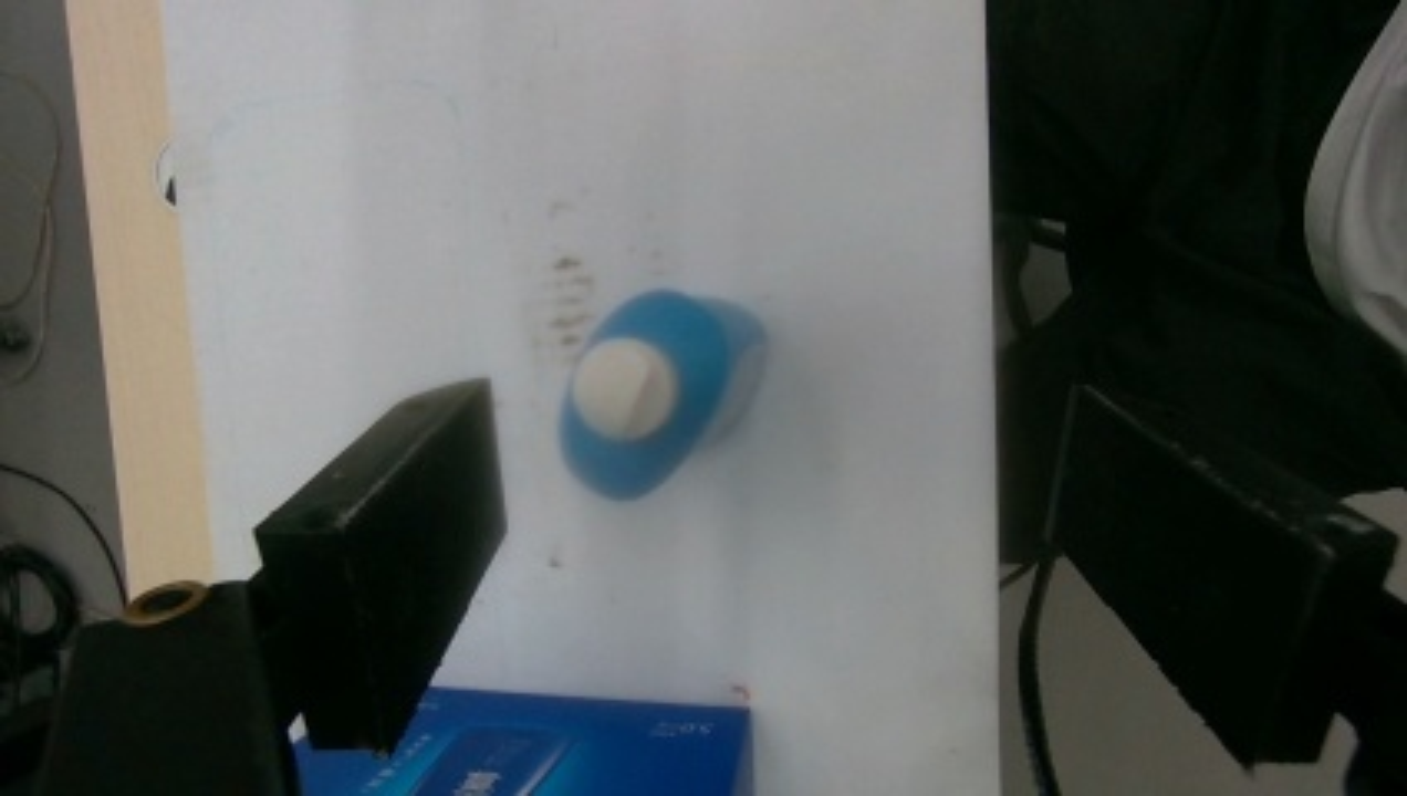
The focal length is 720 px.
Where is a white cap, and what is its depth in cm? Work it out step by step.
Location: (628, 383)
Edge pixels: (579, 366), (671, 412)
Span in pixels = √((671 - 579)² + (412 - 366)²) = 103 px
Real span ≈ 3.3 cm
Distance = focal length × real span / span in pixels = 720 × 3.3 / 103 = 23.1 cm
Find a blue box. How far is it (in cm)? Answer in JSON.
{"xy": [489, 744], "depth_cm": 39.2}
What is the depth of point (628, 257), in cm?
42.1
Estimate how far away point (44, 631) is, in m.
1.349
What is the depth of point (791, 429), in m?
0.413
